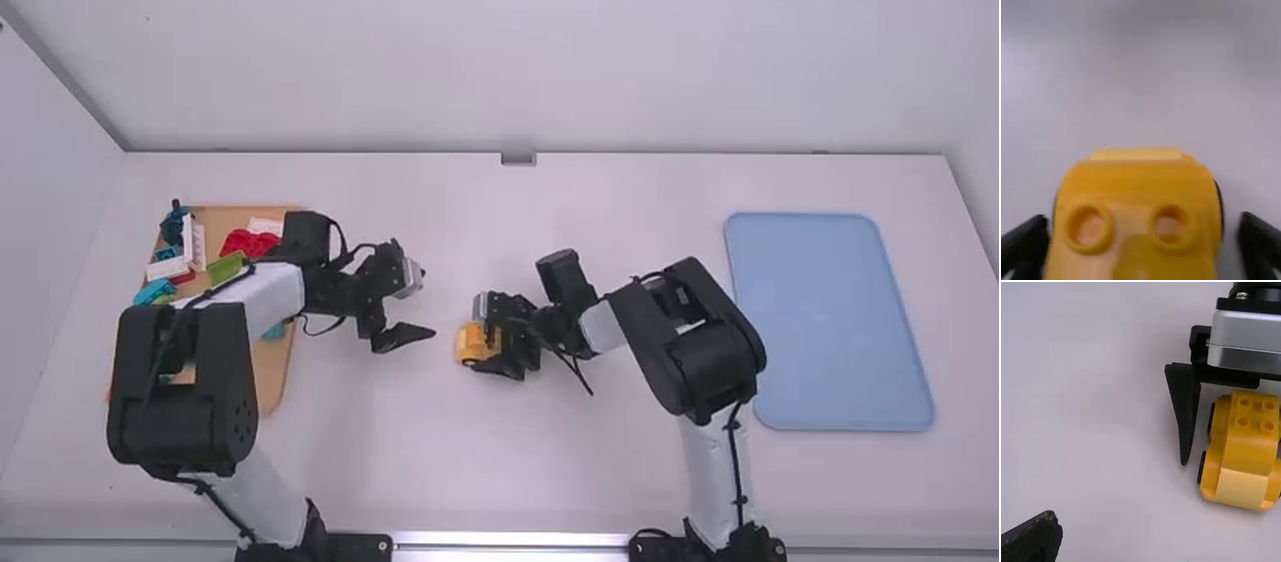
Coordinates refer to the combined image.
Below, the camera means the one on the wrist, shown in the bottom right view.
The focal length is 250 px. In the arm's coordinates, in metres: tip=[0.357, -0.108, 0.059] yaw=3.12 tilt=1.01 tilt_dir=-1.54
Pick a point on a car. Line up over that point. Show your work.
Car: at (1244, 449)
Where the gripper would land: (1191, 554)
Error right in the image ≈ 0.040 m
Error up in the image ≈ 0.057 m
Image right, in the arm's axes = (cos(yaw), sin(yaw)) = (cos(3.12), sin(3.12)) = (-1.000, 0.022)
Image up, in the arm's axes = (-sin(yaw), cos(yaw)) = (-0.022, -1.000)
Move = error right × image right + error up × image up = 0.040 × (-1.000, 0.022) + 0.057 × (-0.022, -1.000) = (-0.041, -0.056) m
Target = tip + move = (0.357, -0.108) + (-0.041, -0.056) = (0.316, -0.164) m
Length of the move = √((-0.041)² + (-0.056)²) = 0.069 m
Already lined up (within 0.02 m)? 0.069 ≥ 0.02, so no
